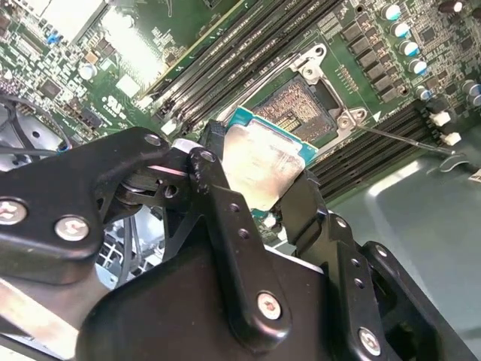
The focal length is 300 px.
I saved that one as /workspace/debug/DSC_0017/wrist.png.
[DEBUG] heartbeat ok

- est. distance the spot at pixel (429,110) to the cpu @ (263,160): 0.134 m
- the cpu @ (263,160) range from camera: 0.143 m
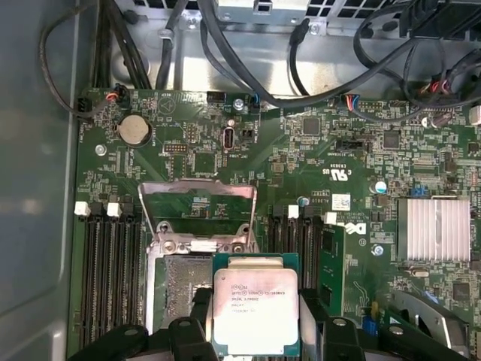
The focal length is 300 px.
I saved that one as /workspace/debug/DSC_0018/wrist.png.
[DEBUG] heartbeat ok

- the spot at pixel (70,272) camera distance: 0.202 m
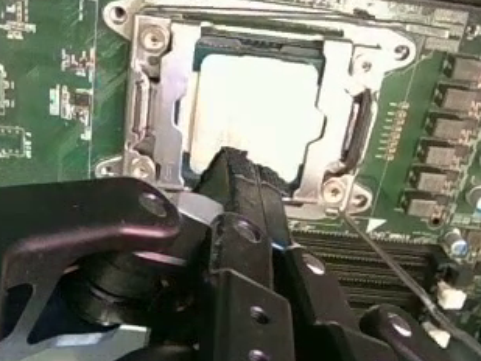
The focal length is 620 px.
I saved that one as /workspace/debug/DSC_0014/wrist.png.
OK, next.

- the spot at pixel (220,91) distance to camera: 0.205 m
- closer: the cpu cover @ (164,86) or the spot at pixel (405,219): The cpu cover @ (164,86)
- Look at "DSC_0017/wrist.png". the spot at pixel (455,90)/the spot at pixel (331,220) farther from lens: The spot at pixel (455,90)
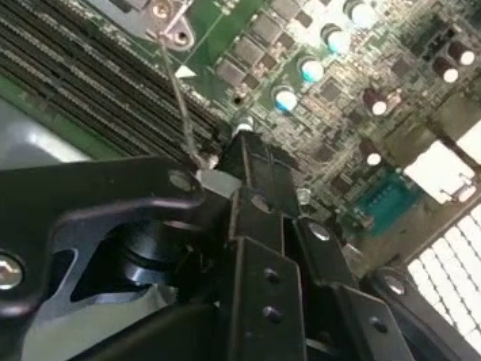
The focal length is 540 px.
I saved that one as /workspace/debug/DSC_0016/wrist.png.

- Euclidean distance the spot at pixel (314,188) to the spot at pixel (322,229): 0.110 m
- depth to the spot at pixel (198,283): 0.108 m
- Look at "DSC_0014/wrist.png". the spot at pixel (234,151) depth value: 0.167 m
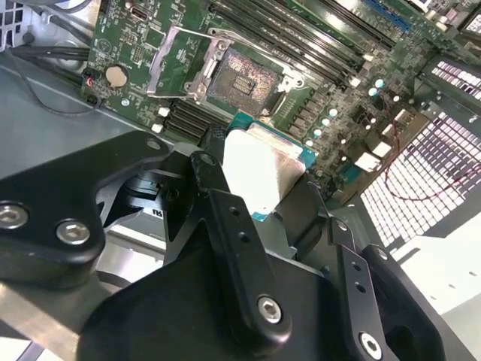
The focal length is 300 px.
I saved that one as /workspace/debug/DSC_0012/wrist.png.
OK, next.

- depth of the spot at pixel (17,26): 0.267 m
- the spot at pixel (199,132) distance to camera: 0.326 m
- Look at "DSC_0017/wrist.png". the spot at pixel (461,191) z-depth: 0.198 m
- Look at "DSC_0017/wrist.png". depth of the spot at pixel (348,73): 0.201 m
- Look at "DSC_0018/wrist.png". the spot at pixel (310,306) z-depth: 0.130 m
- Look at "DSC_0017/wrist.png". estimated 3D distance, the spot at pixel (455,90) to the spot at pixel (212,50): 0.169 m
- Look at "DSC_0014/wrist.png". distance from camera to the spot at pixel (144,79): 0.204 m
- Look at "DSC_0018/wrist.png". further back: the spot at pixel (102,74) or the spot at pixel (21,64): The spot at pixel (102,74)
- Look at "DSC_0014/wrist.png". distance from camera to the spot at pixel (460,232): 0.245 m
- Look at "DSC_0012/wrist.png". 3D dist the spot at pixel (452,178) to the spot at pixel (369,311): 0.206 m
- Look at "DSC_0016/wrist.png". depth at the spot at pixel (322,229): 0.127 m
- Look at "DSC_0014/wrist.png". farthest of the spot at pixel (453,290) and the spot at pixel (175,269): The spot at pixel (453,290)
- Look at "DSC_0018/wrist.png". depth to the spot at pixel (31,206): 0.164 m
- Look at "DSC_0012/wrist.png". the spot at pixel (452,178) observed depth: 0.229 m
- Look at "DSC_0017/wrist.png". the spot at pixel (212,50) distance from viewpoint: 0.192 m
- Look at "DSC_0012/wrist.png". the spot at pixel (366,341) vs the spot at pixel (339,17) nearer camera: The spot at pixel (366,341)
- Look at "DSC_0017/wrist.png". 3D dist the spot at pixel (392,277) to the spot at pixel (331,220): 0.029 m
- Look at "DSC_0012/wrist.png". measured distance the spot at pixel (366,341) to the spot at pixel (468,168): 0.216 m
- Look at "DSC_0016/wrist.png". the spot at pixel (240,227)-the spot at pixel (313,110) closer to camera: The spot at pixel (240,227)
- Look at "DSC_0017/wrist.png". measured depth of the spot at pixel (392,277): 0.101 m
